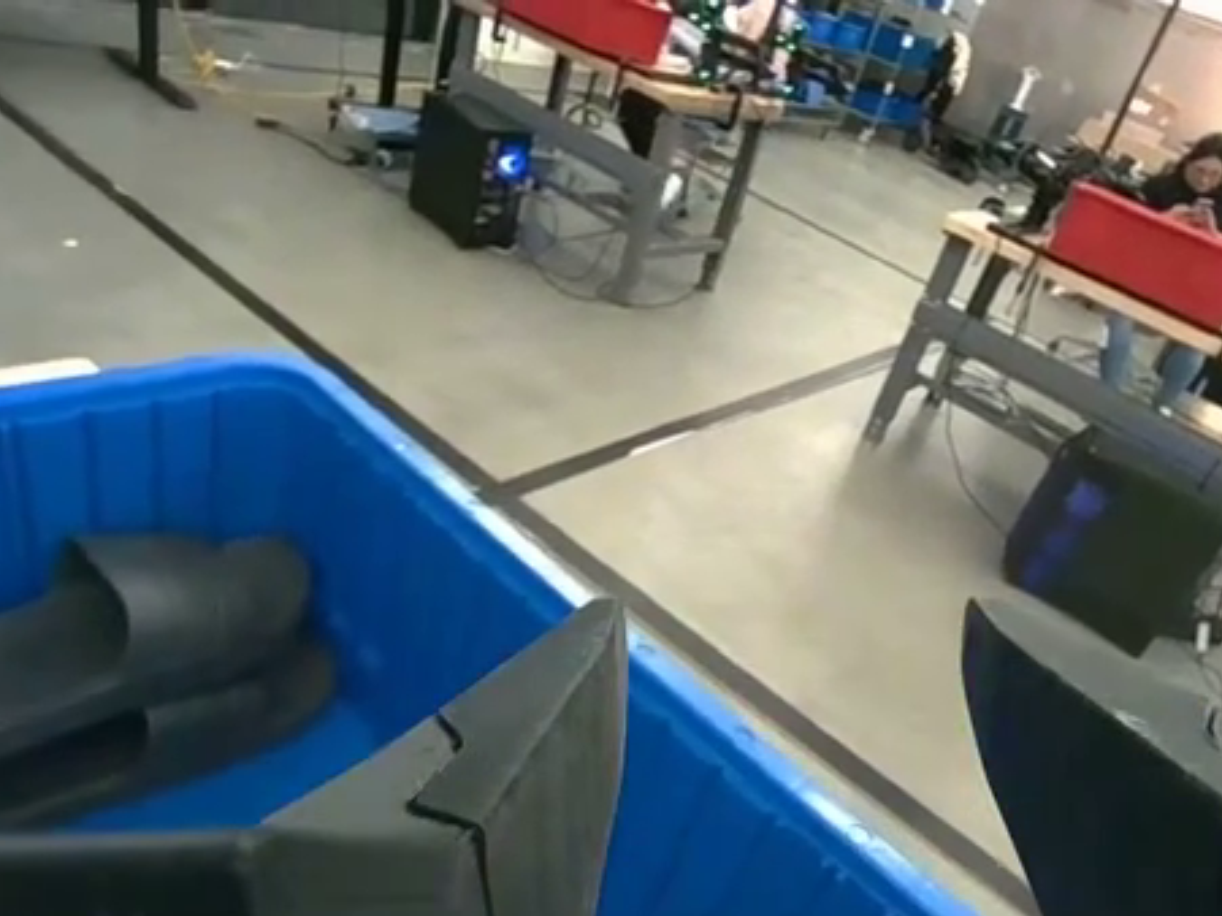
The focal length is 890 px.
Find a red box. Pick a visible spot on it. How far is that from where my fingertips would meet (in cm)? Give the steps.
Where the fingertips would meet: at (818, 634), depth ≈ 10.9 cm
Red box: at (1120, 242), depth ≈ 253.4 cm
Ahead = object depth − fingertip depth = 253.4 − 10.9 = 242.5 cm
Right of the fingertips ≈ 110.7 cm
Down from the fingertips ≈ -71.2 cm
Total distance = √(ahead² + right² + down²) = √(242.5² + 110.7² + (-71.2)²) = 275.9 cm
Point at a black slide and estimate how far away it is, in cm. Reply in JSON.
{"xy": [169, 611], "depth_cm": 46.6}
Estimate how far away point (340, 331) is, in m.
2.82
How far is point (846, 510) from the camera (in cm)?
279.8
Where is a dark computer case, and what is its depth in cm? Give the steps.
Location: (1120, 537)
Edges: (1036, 491), (1202, 587)
Apparent span = √((1202 − 1036)² + (587 − 491)²) = 192 px
True span ≈ 51.7 cm
Depth = focal length × true span / apparent span = 890 × 51.7 / 192 = 239.7 cm
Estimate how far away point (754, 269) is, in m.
4.51
